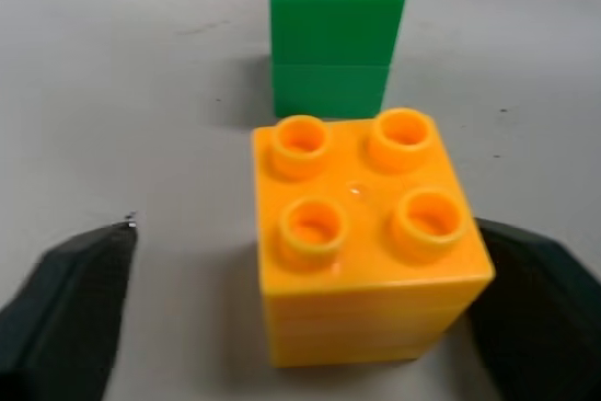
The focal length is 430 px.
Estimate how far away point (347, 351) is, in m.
0.076
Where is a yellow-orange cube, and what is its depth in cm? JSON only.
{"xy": [374, 259], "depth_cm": 6.2}
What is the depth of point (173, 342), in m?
0.083
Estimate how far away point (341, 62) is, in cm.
10.2
